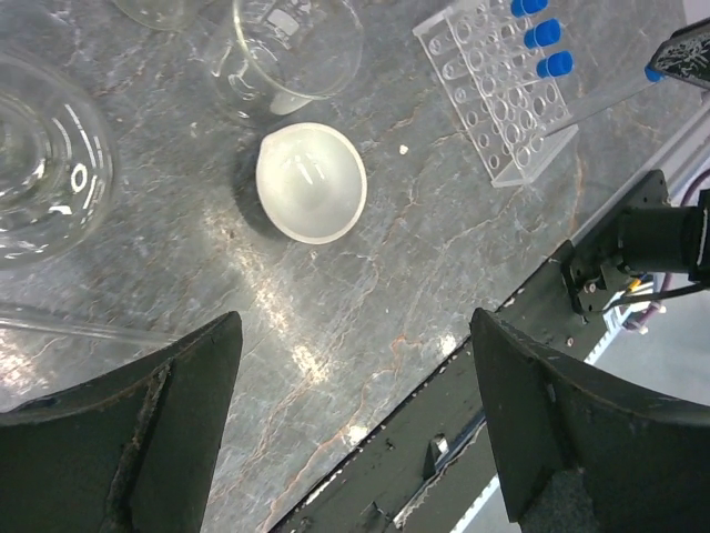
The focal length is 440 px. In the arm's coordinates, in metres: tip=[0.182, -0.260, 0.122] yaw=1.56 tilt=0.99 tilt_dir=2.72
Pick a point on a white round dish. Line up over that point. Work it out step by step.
White round dish: at (312, 180)
Going straight down, the gripper lands at: (254, 301)
Gap right in the picture ≈ 0.028 m
Gap up in the picture ≈ 0.068 m
Picture right, in the arm's axes = (cos(yaw), sin(yaw)) = (cos(1.56), sin(1.56)) = (0.011, 1.000)
Picture up, in the arm's axes = (-sin(yaw), cos(yaw)) = (-1.000, 0.011)
Move = gap right × picture right + gap up × picture up = 0.028 × (0.011, 1.000) + 0.068 × (-1.000, 0.011) = (-0.068, 0.029) m
Goal = tip + move = (0.182, -0.260) + (-0.068, 0.029) = (0.114, -0.231) m
Distance to move = √((-0.068)² + 0.029²) = 0.074 m
Lined up before the move (within 0.02 m)? 0.074 ≥ 0.02, so no
